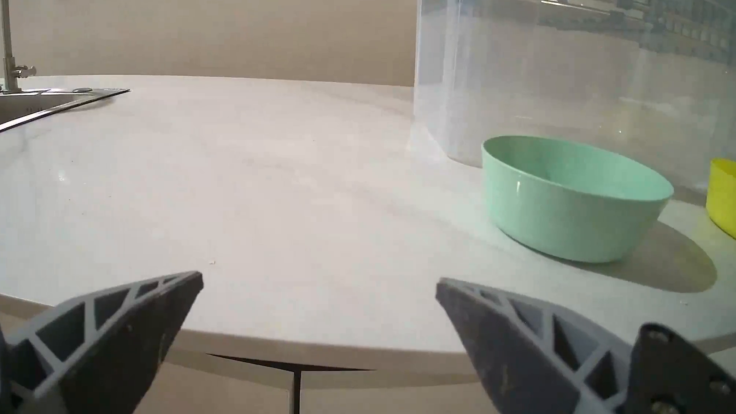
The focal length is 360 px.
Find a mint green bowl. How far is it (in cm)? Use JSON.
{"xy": [577, 202], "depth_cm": 16.5}
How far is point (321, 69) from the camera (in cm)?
115.4
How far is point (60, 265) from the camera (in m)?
0.16
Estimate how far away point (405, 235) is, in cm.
21.0
